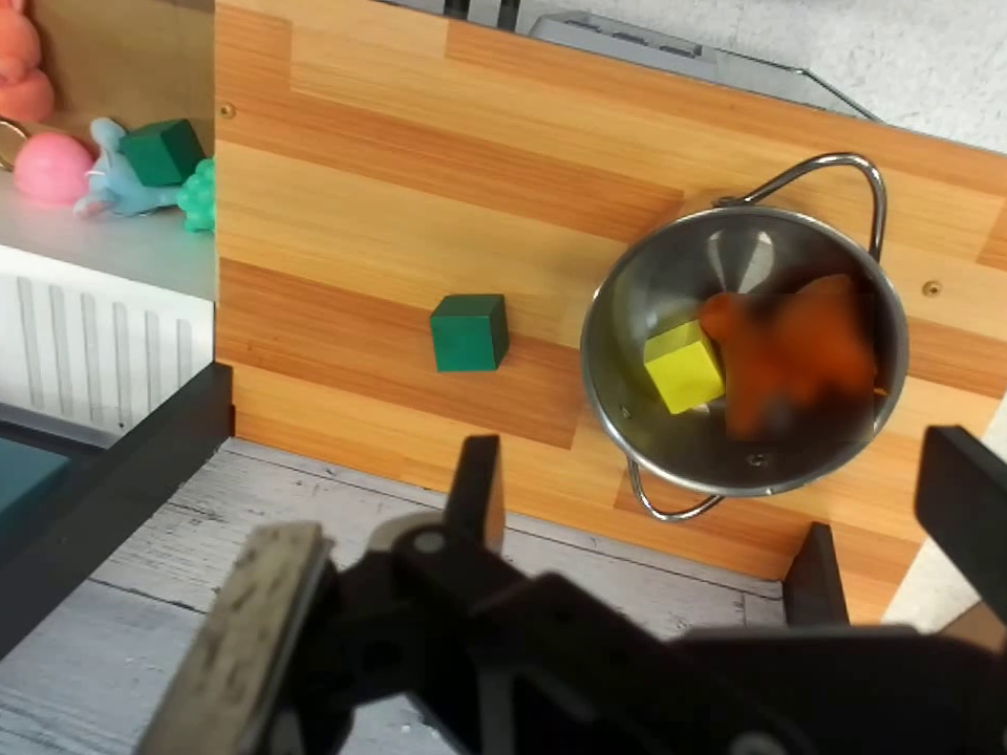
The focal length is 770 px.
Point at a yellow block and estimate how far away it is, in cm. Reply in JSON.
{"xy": [684, 372], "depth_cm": 34.2}
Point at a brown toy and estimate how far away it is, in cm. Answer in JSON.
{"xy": [813, 351], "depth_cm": 32.3}
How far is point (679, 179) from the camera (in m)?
0.337
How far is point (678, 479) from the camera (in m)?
0.330
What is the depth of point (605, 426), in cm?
31.8
